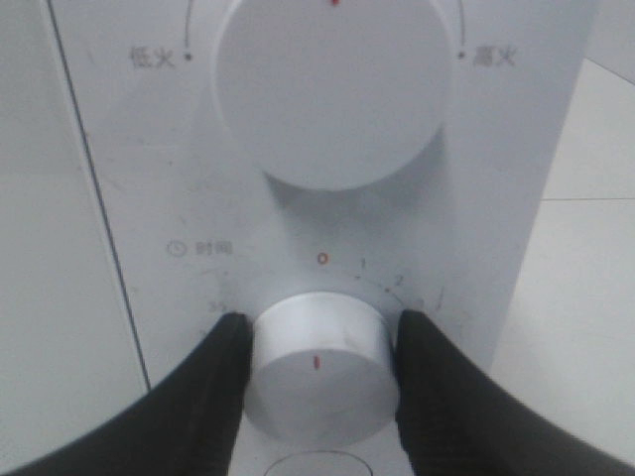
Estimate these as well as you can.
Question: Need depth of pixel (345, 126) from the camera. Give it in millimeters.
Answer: 79 millimeters

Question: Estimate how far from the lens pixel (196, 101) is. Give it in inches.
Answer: 3.7 inches

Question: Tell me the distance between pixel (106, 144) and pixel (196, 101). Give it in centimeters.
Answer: 2.0 centimeters

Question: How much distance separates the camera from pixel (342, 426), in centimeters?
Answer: 11.8 centimeters

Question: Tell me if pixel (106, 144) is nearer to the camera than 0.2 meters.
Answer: yes

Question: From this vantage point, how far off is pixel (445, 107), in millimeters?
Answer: 78 millimeters

